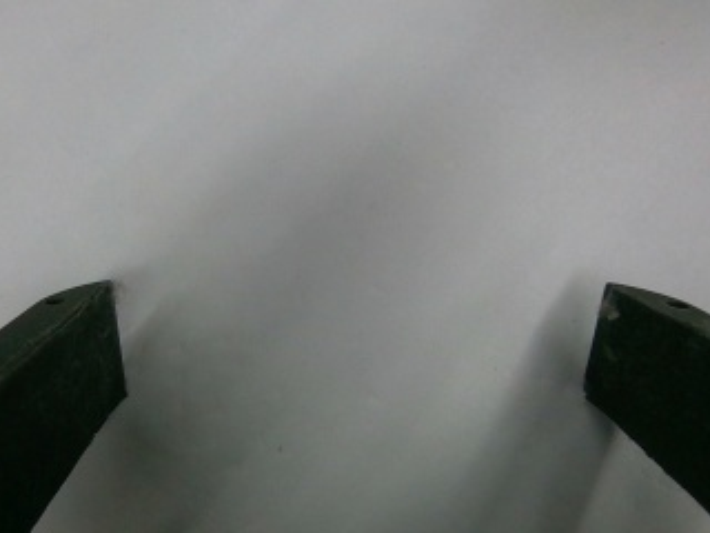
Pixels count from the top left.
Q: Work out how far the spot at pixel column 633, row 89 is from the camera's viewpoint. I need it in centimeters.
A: 12.2 cm
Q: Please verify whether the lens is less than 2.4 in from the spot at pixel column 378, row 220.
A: nope
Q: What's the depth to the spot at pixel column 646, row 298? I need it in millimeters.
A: 82 mm
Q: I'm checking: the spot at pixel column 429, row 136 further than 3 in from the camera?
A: yep
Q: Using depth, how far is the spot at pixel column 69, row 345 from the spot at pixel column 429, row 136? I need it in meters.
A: 0.086 m
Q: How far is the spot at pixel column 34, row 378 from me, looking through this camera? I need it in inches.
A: 2.3 in
